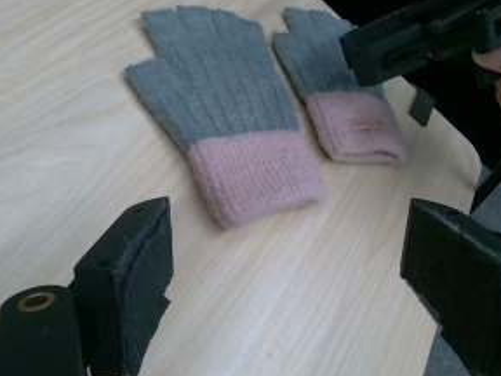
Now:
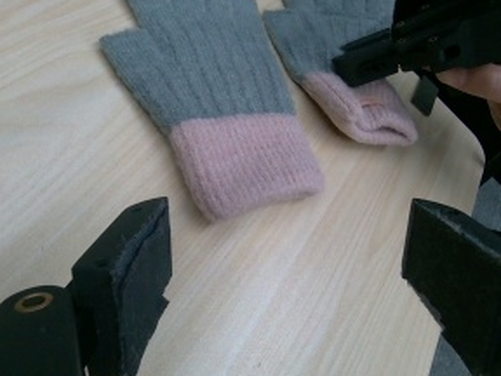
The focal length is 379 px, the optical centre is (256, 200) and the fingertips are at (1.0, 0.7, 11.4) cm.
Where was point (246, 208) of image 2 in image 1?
[256, 215]
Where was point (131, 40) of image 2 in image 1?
[152, 69]
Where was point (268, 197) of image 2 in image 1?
[276, 206]
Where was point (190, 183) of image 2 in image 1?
[206, 195]
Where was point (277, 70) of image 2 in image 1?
[282, 90]
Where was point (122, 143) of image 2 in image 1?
[146, 160]
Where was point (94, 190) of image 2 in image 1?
[124, 202]
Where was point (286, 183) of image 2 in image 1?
[291, 193]
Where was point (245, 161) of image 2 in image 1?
[255, 174]
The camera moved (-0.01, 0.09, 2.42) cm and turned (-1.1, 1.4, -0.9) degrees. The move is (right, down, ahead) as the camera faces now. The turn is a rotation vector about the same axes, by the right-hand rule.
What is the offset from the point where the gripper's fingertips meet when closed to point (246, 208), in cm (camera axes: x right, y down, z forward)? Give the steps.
Same point in image 1: (256, 215)
Lens distortion: small
With the camera's turn undone = (256, 215) rotated by (1.1, -1.4, 0.9) degrees = (247, 208)
Shift in x = 247 − 246 = 1 px, too small to triangulate
Estimated depth ≈ 18.4 cm
Right of the camera = (x − centre x) × depth ÷ focal length = (246 − 256) × 18.4 ÷ 379 = -0.5 cm
Down from the camera = (y − centre y) × depth ÷ focal length = (208 − 200) × 18.4 ÷ 379 = 0.4 cm
Offset = (right, down, depth) − fingertips = (-0.5, 0.4, 18.4) − (1.0, 0.7, 11.4) = (-1.5, -0.3, 7.0) cm
Between the fingers? no
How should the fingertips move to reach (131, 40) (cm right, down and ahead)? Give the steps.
Same point in image 1: (152, 69)
Lens distortion: small
With the camera's turn undone = (152, 69) rotated by (1.1, -1.4, 0.9) degrees = (143, 58)
Shift in y = 58 − 40 = 18 px
Pixels from centre = 58 − 200 = -142 px
Depth = (focal length × move down − pixels from centre × move ahead) ÷ shift = (379 × 0.09 − (-142) × 2.42) ÷ 18 = (34.11 − (-343.64)) ÷ 18 = 377.75 ÷ 18 = 21.0 cm
Right of the camera = (x − centre x) × depth ÷ focal length = (131 − 256) × 21.0 ÷ 379 = -6.9 cm
Down from the camera = (y − centre y) × depth ÷ focal length = (40 − 200) × 21.0 ÷ 379 = -8.9 cm
Offset = (right, down, depth) − fingertips = (-6.9, -8.9, 21.0) − (1.0, 0.7, 11.4) = (-7.9, -9.6, 9.6) cm
Between the fingers? no
